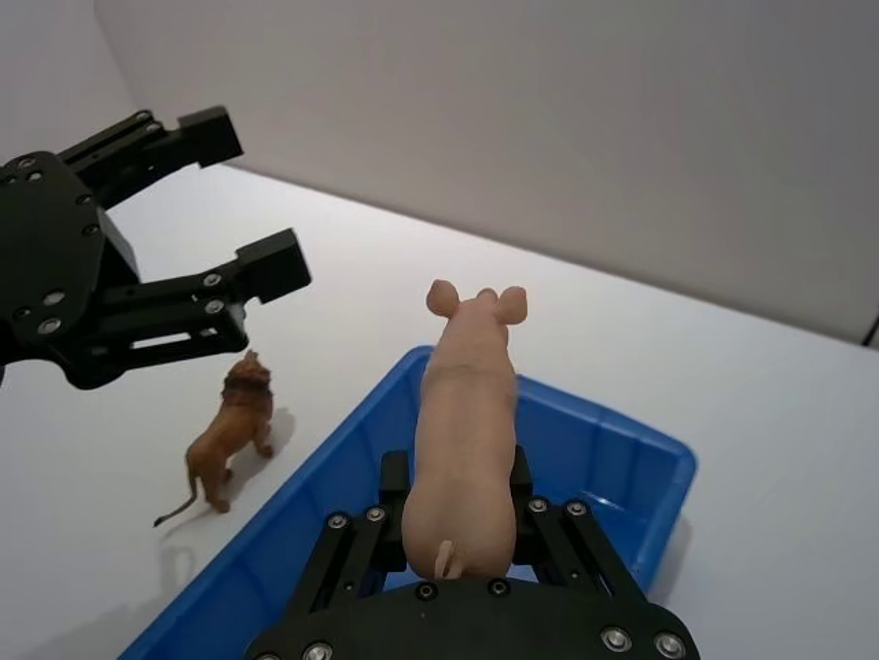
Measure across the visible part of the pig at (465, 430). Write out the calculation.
True span ≈ 2.9 cm
Edge pixels: (417, 428), (516, 433)
Apparent span = √((516 - 417)² + (433 - 428)²) = 99 px
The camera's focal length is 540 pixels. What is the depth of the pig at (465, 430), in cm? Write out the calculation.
Distance = focal length · true span / apparent span = 540 · 2.9 / 99 = 15.8 cm
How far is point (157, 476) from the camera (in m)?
0.383
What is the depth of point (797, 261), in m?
0.414
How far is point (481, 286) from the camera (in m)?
0.508
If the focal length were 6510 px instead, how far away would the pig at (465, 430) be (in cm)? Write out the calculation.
Distance = focal length · true span / apparent span = 6510 · 2.9 / 99 = 190.7 cm
